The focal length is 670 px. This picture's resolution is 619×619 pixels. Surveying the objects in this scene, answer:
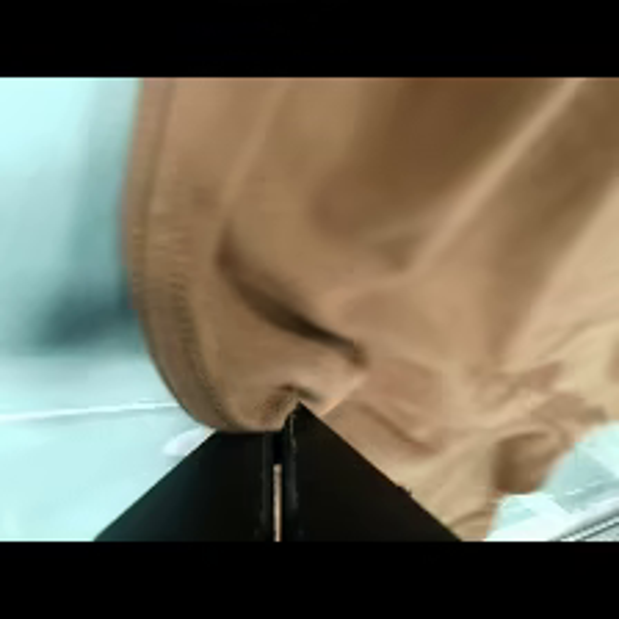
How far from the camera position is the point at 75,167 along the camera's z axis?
117 mm

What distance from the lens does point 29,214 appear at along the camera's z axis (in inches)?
4.70

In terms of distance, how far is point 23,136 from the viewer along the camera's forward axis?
111mm

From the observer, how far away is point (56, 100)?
11.0 centimetres

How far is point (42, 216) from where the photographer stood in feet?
0.396

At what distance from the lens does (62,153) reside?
4.52 inches
